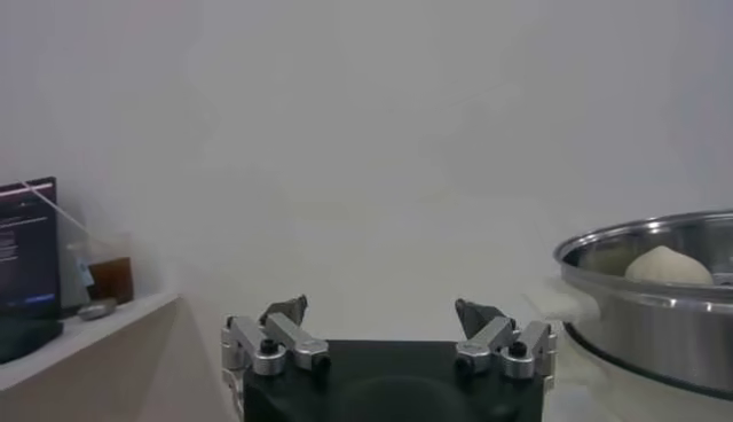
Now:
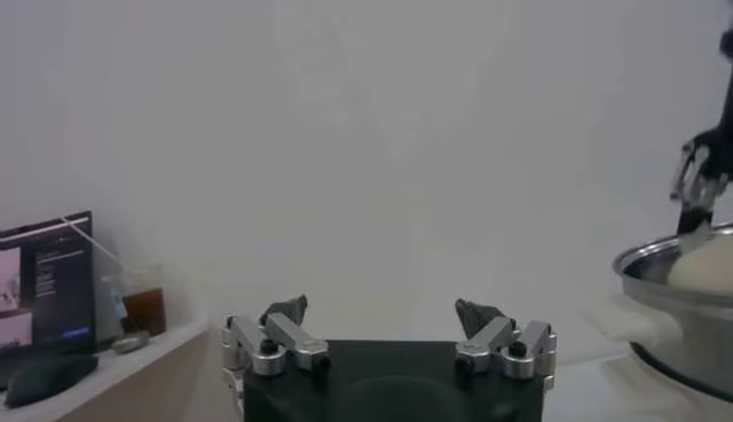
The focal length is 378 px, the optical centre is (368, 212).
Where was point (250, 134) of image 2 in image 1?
[223, 107]
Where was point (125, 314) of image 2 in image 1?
[91, 282]
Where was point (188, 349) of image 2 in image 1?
[156, 317]
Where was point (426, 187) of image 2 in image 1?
[395, 169]
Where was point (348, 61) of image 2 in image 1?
[324, 39]
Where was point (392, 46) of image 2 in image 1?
[368, 27]
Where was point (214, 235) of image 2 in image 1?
[184, 207]
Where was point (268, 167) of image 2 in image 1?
[240, 142]
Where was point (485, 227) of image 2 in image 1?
[449, 211]
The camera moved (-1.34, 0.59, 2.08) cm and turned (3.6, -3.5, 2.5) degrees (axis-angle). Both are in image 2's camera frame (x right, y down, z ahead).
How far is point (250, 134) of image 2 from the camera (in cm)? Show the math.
Match in image 1: (223, 107)
Lens distortion: small
Corrected for the turn = (223, 107) rotated by (-3.6, 3.5, -2.5) degrees = (247, 140)
Shift in y = 140 − 134 = 6 px, too small to triangulate
Depth by eye ≈ 68.5 cm
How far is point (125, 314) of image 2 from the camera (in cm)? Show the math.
Match in image 1: (91, 282)
Lens distortion: small
Corrected for the turn = (91, 282) rotated by (-3.6, 3.5, -2.5) degrees = (125, 315)
Shift in y = 315 − 314 = 1 px, too small to triangulate
Depth by eye ≈ 65.1 cm
